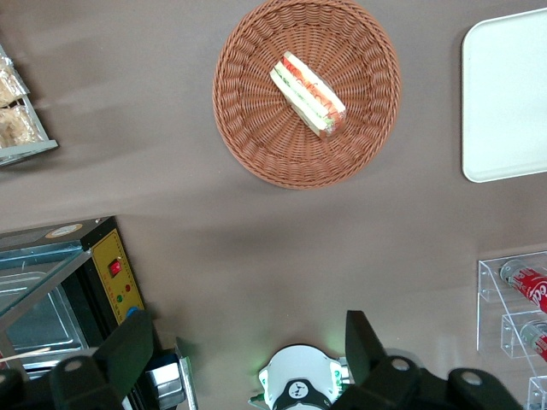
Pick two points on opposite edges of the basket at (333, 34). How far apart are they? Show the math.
True size: about 29.1 cm
Opposite edges: (213, 94), (399, 94)
Size in pixels = 399 - 213 = 186 px
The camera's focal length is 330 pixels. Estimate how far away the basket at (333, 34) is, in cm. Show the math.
Distance from the camera = focal length * true size / size in pixels = 330 * 29.1 / 186 = 51.6 cm
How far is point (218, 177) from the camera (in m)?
0.62
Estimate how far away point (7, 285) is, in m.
0.51
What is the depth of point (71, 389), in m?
0.09
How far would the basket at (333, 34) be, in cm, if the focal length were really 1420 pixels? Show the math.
Distance from the camera = focal length * true size / size in pixels = 1420 * 29.1 / 186 = 222.2 cm
